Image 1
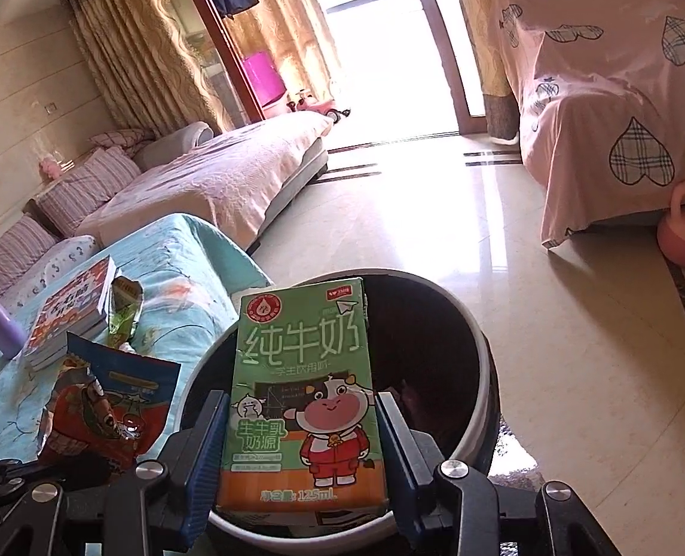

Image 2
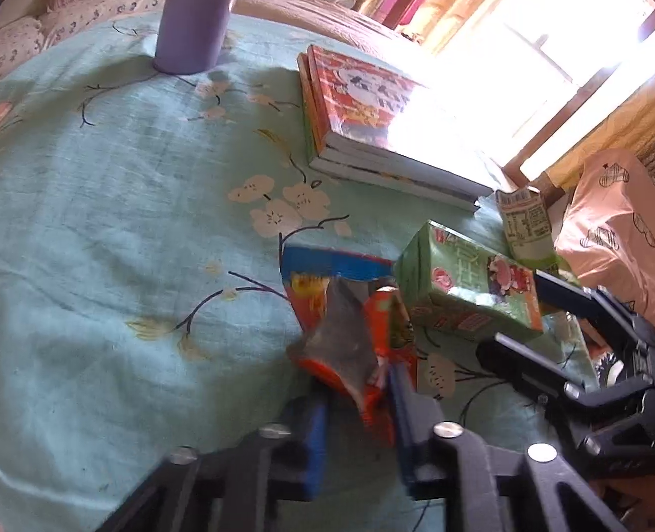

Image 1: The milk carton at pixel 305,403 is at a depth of ten centimetres.
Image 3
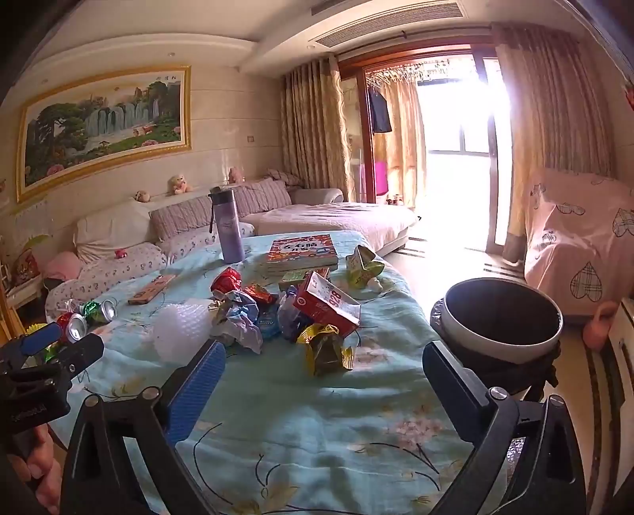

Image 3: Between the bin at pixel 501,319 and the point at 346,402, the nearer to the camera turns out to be the point at 346,402.
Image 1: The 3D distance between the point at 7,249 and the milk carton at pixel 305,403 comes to two hundred forty-two centimetres.
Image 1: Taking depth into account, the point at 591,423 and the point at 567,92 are seventy-seven centimetres apart.
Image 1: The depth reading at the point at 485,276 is ninety-nine centimetres.
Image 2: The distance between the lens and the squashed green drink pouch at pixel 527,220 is twenty-four centimetres.
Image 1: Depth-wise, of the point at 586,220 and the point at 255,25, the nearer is the point at 586,220.
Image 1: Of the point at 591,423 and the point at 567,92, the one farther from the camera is the point at 567,92.
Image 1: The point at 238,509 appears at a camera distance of eight centimetres.
